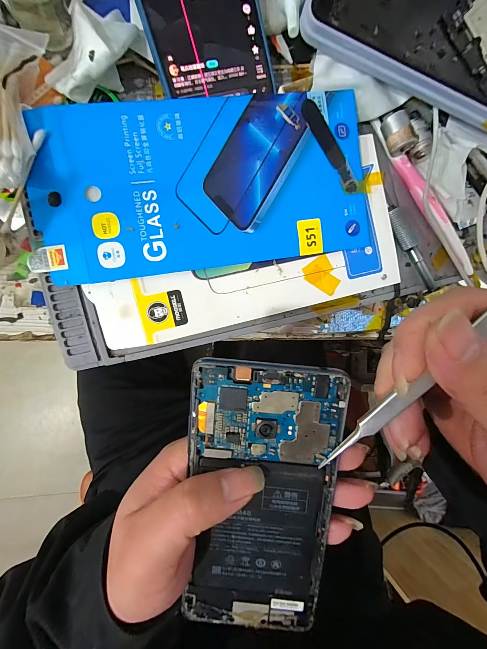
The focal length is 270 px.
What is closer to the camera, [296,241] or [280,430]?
[280,430]

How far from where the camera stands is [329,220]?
202 mm

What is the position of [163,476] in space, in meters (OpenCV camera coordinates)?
(-0.042, 0.080, 0.141)

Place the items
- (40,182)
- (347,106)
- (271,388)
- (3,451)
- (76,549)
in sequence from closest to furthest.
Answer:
(271,388), (76,549), (40,182), (347,106), (3,451)

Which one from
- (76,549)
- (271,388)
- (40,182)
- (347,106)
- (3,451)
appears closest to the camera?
(271,388)

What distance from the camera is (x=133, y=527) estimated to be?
128 millimetres

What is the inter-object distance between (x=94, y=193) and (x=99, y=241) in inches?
1.25

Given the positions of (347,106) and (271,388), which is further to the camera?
(347,106)

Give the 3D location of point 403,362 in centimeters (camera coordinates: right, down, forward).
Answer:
(6.7, 1.6, 11.2)

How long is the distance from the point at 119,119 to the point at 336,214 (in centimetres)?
16.3

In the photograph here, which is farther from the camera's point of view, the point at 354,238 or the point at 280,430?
the point at 354,238

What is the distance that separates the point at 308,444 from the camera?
0.440 ft

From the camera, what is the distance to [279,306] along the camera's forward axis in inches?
8.04

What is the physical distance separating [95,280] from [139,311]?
3.5 cm

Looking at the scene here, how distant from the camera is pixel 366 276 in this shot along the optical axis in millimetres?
215

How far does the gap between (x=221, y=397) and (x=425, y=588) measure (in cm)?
72.9

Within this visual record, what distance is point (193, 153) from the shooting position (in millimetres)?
186

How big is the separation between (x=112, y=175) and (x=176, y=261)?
6.9cm

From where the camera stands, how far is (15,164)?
0.16 m

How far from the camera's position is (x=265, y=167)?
0.19 meters

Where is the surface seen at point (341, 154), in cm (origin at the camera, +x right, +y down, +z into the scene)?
(7.3, -12.7, 19.9)

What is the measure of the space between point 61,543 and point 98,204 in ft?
0.71

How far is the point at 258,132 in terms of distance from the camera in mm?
190
